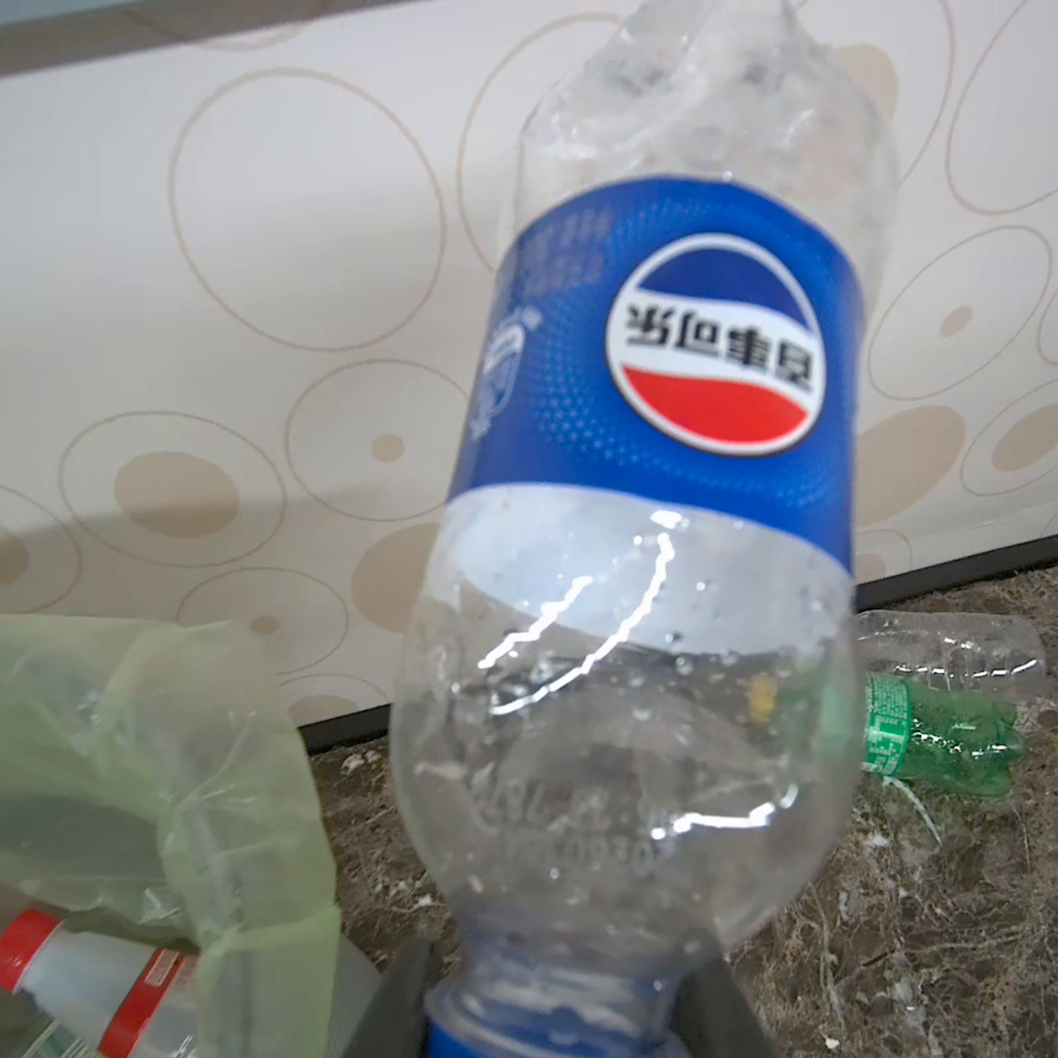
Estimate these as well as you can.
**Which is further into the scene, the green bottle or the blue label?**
The green bottle

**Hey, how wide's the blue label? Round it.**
5 cm

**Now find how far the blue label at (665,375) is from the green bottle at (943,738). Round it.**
42 cm

